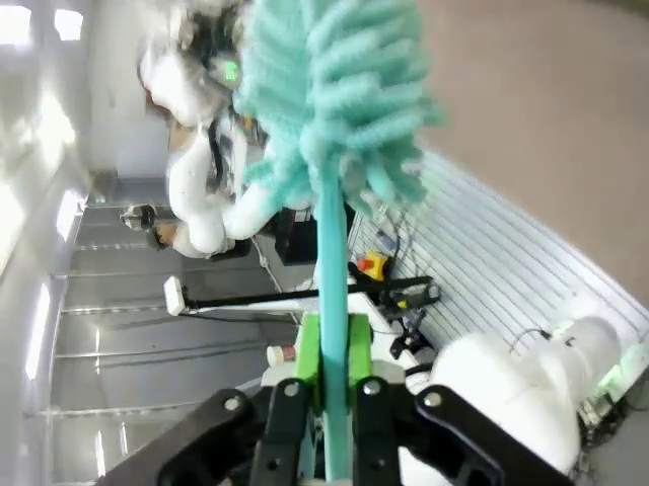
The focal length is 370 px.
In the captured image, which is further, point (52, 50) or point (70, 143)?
point (70, 143)

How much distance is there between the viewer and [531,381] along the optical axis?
1.285 feet

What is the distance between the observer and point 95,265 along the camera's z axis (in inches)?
147.18

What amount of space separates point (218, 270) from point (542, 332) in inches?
166.78

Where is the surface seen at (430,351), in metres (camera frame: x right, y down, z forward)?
(0.308, 0.296, 1.004)

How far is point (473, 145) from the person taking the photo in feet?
2.26

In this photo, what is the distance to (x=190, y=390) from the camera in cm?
292.9

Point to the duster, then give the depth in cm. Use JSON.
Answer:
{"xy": [335, 91], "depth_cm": 12.5}

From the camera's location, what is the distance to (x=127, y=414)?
2.45 meters

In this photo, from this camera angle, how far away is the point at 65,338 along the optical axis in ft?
9.02

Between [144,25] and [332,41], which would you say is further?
[144,25]

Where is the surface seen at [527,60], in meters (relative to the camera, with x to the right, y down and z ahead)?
(0.378, -0.353, 0.542)

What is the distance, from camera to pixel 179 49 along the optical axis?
2.308ft

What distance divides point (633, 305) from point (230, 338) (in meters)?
3.65

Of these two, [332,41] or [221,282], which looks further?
[221,282]

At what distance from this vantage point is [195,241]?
105.8 centimetres

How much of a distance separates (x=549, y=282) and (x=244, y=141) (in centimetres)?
223.1

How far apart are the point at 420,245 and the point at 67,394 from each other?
2.95 m
